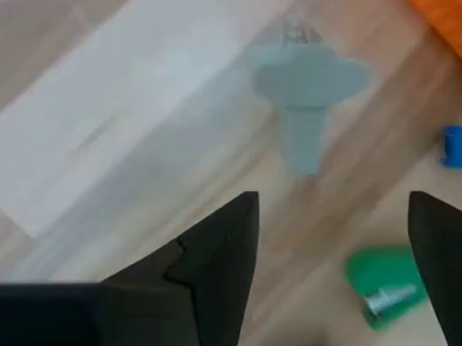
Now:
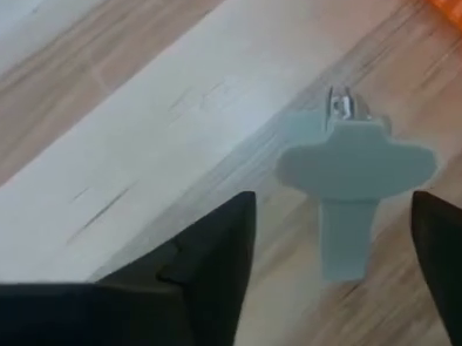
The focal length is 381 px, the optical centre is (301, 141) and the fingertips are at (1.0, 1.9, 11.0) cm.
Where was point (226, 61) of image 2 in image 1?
[197, 2]
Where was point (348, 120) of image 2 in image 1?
[306, 44]
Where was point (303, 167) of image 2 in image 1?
[270, 82]
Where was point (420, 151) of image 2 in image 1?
[361, 69]
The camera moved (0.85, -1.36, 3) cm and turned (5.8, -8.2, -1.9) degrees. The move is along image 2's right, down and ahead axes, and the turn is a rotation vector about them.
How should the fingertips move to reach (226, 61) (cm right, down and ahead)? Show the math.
Match in image 1: (197, 2)
Lens distortion: small
Without the rotation = (197, 2) rotated by (-5.8, 8.2, 1.9) degrees = (260, 45)
Shift in x = 260 - 226 = 34 px
Pixels from centre = 260 - 301 = -41 px
Depth = (focal length * move right - pixels from centre * move ahead) / shift = (381 * 0.85 - (-41) * 3) / 34 = (323.85 - (-123)) / 34 = 446.85 / 34 = 13.1 cm
Right of the camera = (x - centre x) * depth / focal length = (226 - 301) * 13.1 / 381 = -2.6 cm
Down from the camera = (y - centre y) * depth / focal length = (61 - 141) * 13.1 / 381 = -2.8 cm
From the fingertips = (right, down, depth) - fingertips = (-2.6, -2.8, 13.1) - (1.0, 1.9, 11.0) = (-3.6, -4.7, 2.1) cm
Would the fingertips close on that exact spot? no
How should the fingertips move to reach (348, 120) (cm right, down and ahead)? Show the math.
Match in image 1: (306, 44)
Lens distortion: small
Without the rotation = (306, 44) rotated by (-5.8, 8.2, 1.9) degrees = (363, 84)
Shift in y = 84 - 120 = -36 px
Pixels from centre = 84 - 141 = -57 px
Depth = (focal length * move down - pixels from centre * move ahead) / shift = (381 * (-1.36) - (-57) * 3) / (-36) = (-518.16 - (-171)) / (-36) = -347.16 / (-36) = 9.6 cm
Right of the camera = (x - centre x) * depth / focal length = (348 - 301) * 9.6 / 381 = 1.2 cm
Down from the camera = (y - centre y) * depth / focal length = (120 - 141) * 9.6 / 381 = -0.5 cm
From the fingertips = (right, down, depth) - fingertips = (1.2, -0.5, 9.6) - (1.0, 1.9, 11.0) = (0.2, -2.4, -1.4) cm
Would the fingertips close on that exact spot? no
